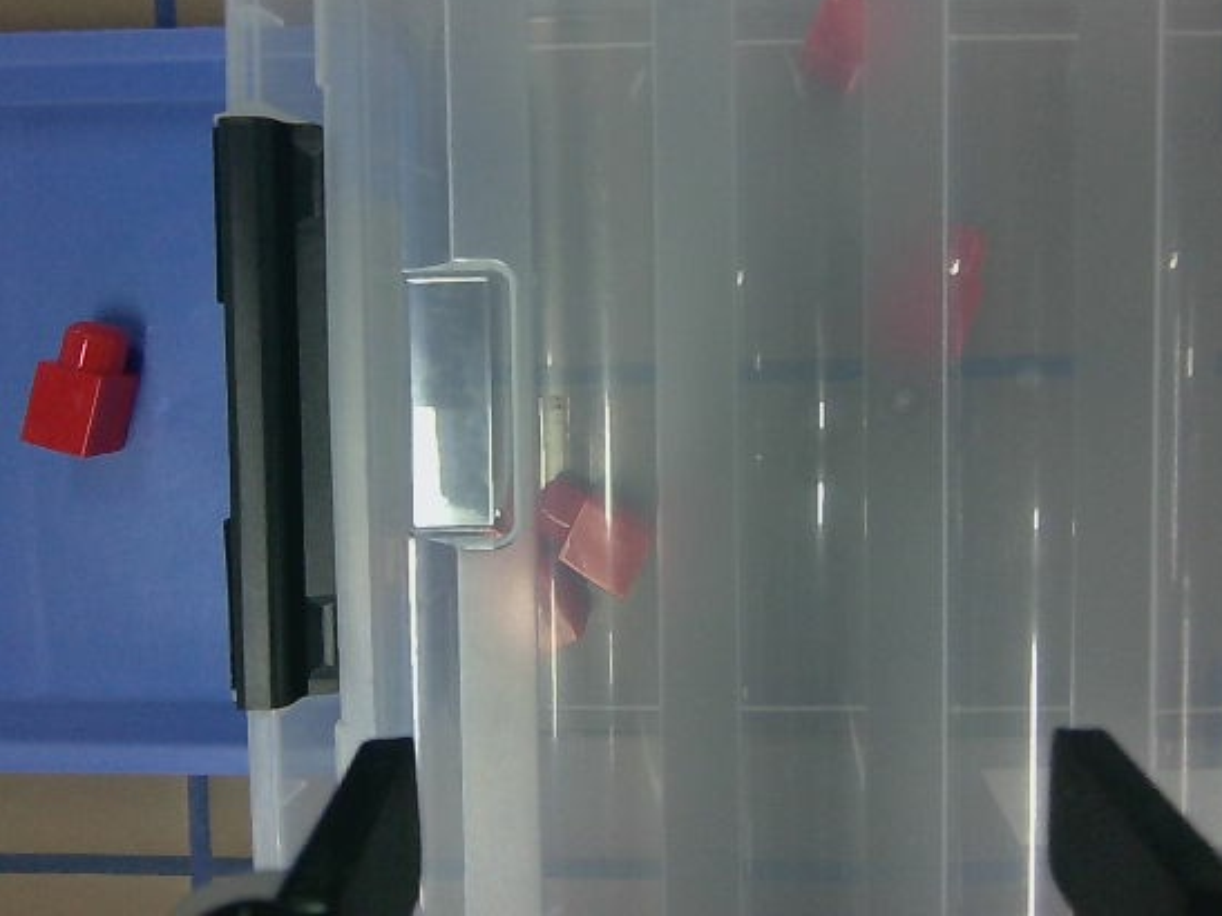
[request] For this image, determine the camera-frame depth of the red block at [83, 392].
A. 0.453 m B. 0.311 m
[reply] A.
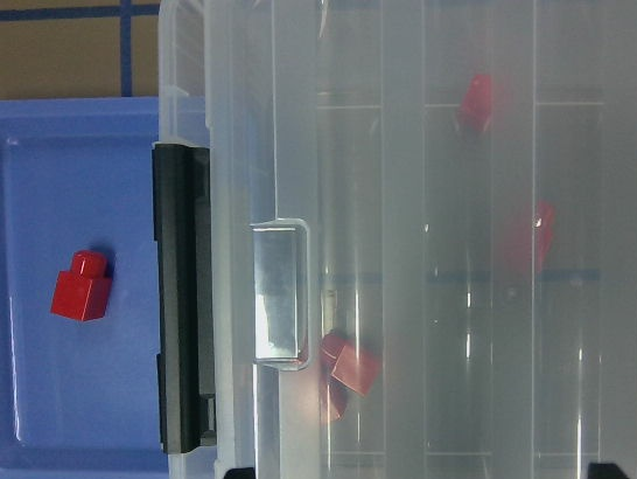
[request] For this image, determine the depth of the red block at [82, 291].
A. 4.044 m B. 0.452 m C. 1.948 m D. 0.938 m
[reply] B.
